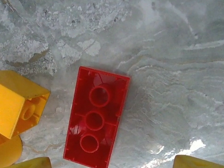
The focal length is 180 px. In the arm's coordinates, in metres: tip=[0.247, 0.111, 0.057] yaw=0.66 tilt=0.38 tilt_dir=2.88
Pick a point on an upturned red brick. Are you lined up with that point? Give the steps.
Upturned red brick: at (96, 118)
Where the gripper would land: (126, 135)
Error right in the image ~ -0.018 m
Error up in the image ~ 0.016 m
Image right, in the arm's axes = (cos(yaw), sin(yaw)) = (cos(0.66), sin(0.66)) = (0.790, 0.613)
Image up, in the arm's axes = (-sin(yaw), cos(yaw)) = (-0.613, 0.790)
Move = error right * image right + error up * image up = -0.018 * (0.790, 0.613) + 0.016 * (-0.613, 0.790) = (-0.024, 0.002) m
Goal = tip + move = (0.247, 0.111) + (-0.024, 0.002) = (0.223, 0.113) m
Length of the move = sqrt((-0.024)**2 + 0.002**2) = 0.024 m
Lined up (within 0.02 m)? 0.024 >= 0.02, so no
